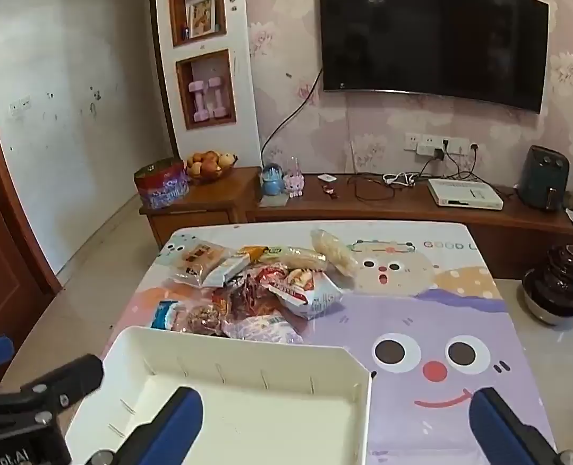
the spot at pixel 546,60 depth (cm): 104
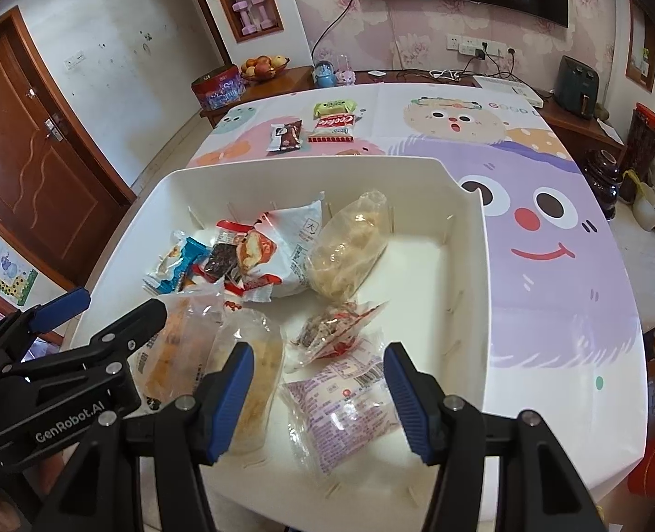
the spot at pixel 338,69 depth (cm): 119
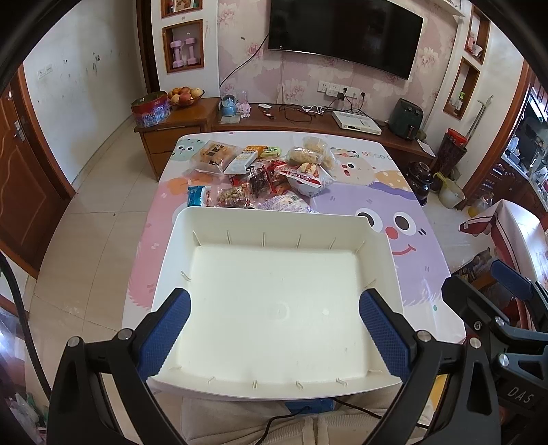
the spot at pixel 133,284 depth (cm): 31
